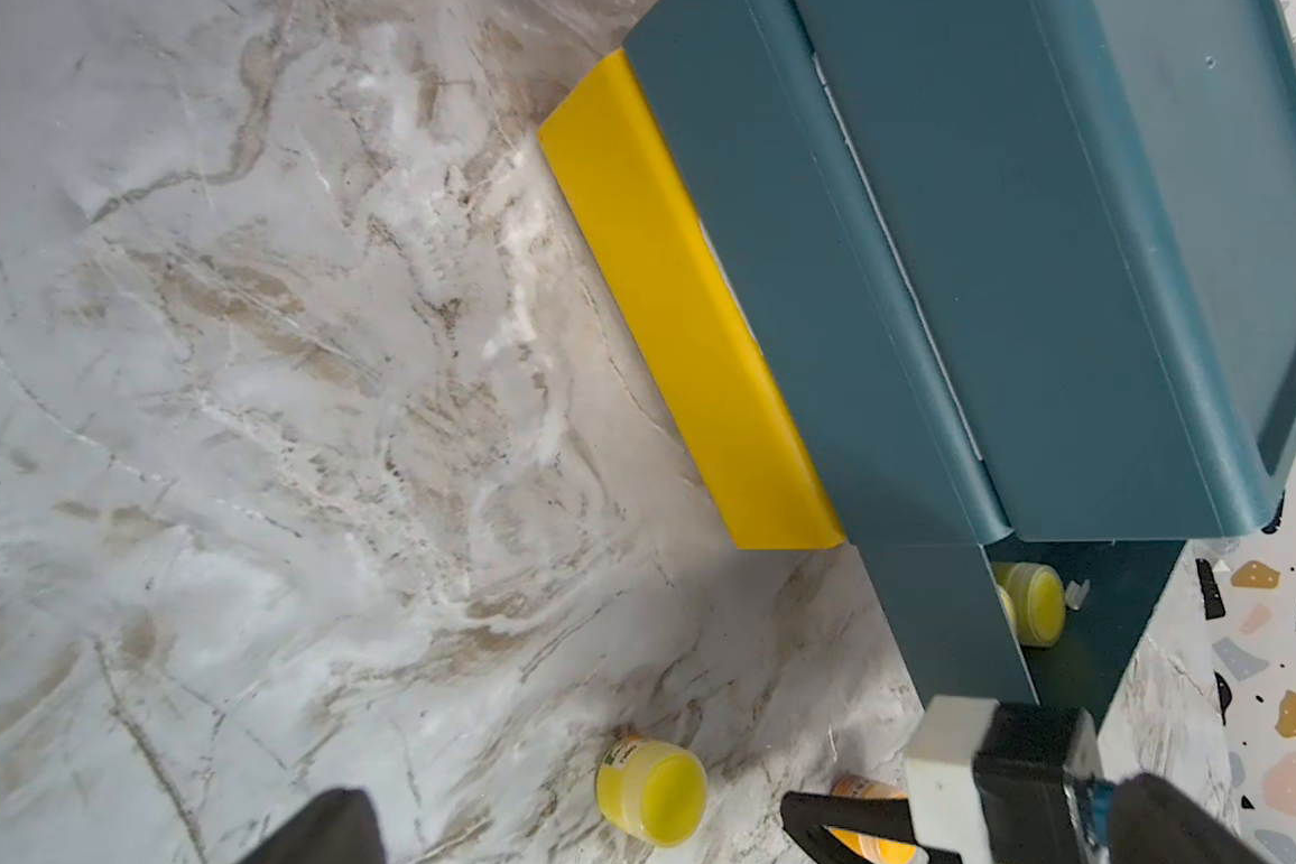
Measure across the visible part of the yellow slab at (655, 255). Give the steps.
Actual span ≈ 19.8 cm
Opposite edges: (576, 87), (792, 548)
Span in the image = √((792 − 576)² + (548 − 87)²) = 509 px
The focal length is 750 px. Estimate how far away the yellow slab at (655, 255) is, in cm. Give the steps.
Depth = focal length × actual span / span in the image = 750 × 19.8 / 509 = 29.2 cm
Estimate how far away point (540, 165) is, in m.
0.34
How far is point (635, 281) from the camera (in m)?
0.32
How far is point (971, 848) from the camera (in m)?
0.20
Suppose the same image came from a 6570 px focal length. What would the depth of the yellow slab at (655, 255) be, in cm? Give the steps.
Depth = focal length × actual span / span in the image = 6570 × 19.8 / 509 = 255.6 cm
